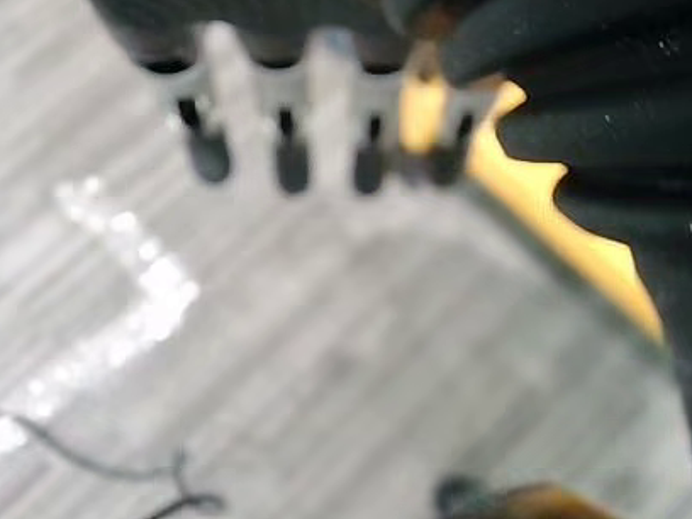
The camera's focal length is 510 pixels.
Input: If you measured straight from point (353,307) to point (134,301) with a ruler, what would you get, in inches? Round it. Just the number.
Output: 11
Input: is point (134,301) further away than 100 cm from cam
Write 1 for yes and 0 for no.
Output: 0
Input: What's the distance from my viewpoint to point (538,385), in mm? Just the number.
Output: 563
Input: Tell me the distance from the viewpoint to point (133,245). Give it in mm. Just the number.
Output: 636
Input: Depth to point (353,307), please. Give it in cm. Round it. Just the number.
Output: 60
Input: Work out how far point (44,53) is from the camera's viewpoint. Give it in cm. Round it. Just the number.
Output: 72
